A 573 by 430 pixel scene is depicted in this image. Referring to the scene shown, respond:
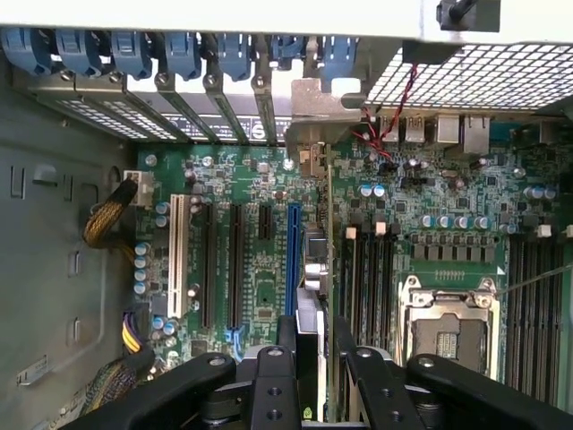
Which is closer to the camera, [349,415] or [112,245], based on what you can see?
[349,415]

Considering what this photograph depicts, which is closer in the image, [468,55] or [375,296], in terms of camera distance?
[468,55]

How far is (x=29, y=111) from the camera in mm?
159

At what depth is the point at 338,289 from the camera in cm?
25.5

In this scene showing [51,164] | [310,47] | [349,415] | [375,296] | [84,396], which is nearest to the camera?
[349,415]

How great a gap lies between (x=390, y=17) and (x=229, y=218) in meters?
0.177

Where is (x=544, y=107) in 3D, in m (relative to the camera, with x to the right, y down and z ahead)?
(0.158, -0.068, 0.214)

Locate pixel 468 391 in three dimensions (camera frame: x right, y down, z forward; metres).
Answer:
(0.049, 0.047, 0.095)

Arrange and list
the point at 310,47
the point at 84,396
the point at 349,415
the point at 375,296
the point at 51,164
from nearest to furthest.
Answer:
the point at 349,415, the point at 310,47, the point at 51,164, the point at 84,396, the point at 375,296

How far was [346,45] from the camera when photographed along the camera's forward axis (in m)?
0.131

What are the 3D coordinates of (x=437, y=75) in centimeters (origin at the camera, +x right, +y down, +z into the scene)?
(7.3, -7.0, 17.1)

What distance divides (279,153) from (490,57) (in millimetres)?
141

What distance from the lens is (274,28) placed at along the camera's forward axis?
10.5 cm

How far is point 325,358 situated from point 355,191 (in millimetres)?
139

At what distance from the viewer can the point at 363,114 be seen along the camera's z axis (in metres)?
0.225

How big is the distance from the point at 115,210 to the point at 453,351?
0.245 m

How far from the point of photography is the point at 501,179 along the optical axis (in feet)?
0.845

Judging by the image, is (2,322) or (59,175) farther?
(59,175)

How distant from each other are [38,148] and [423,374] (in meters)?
0.188

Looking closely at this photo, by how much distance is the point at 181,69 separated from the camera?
138mm

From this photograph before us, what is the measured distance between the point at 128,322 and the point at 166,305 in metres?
0.028

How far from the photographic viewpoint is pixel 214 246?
252 mm

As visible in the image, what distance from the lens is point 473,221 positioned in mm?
257
